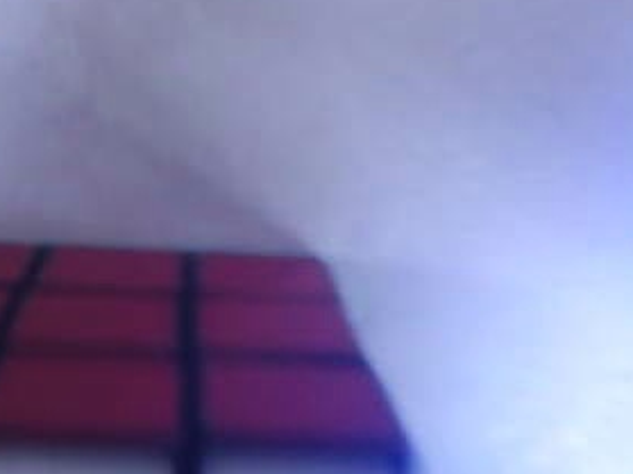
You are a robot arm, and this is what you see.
- Camera-to-pixel <355, 241> range?
- 0.143 meters.
- depth of pixel <441, 191>
- 0.143 meters.
- i need the depth for pixel <600, 5>
- 0.139 meters.
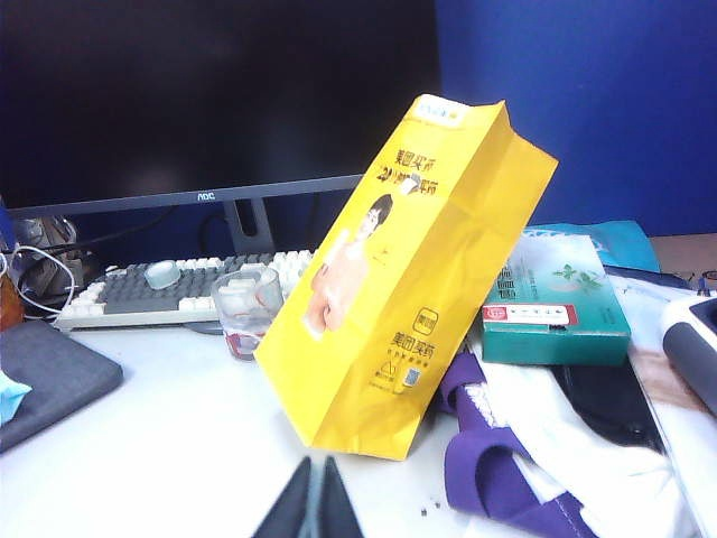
- Camera-to-pixel <649, 205> range?
- 0.686 meters.
- depth of pixel <282, 387>
- 0.429 meters.
- i need the depth for pixel <58, 126>
- 0.656 meters.
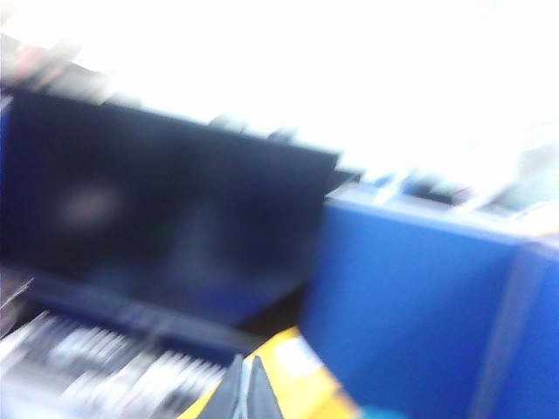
- Camera-to-pixel <487, 324> range?
- 0.736 meters.
- depth of pixel <144, 374>
- 0.770 meters.
- i need the depth for pixel <338, 18>
- 1.445 meters.
